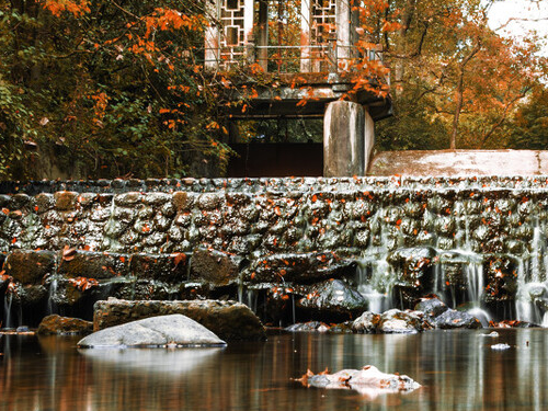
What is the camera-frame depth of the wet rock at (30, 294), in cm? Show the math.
Opposite edges: (6, 292), (48, 296)
Real size parallel to the image plane ≈ 41.3 cm
Size in the image = sqrt((48 - 6)^2 + (296 - 292)^2) = 42 px
Focal length ≈ 740 px
Distance = focal length * real size / size in the image = 740 * 41.3 / 42 = 727.7 cm
